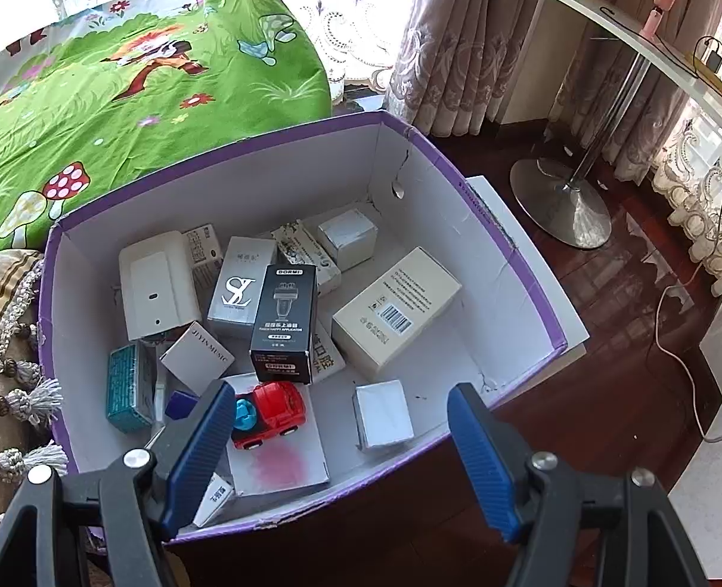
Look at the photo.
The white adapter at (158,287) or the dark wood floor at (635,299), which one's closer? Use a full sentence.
Looking at the dark wood floor at (635,299) and the white adapter at (158,287), the camera sits closer to the white adapter.
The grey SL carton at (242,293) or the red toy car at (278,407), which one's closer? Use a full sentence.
Looking at the red toy car at (278,407) and the grey SL carton at (242,293), the camera sits closer to the red toy car.
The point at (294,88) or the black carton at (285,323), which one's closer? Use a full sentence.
Looking at the black carton at (285,323) and the point at (294,88), the camera sits closer to the black carton at (285,323).
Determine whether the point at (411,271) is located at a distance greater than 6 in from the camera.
Yes
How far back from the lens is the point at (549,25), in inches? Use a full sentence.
The point at (549,25) sits 33.0 in from the camera.
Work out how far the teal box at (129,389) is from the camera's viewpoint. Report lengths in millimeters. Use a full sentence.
The distance from the camera to the teal box at (129,389) is 226 mm.
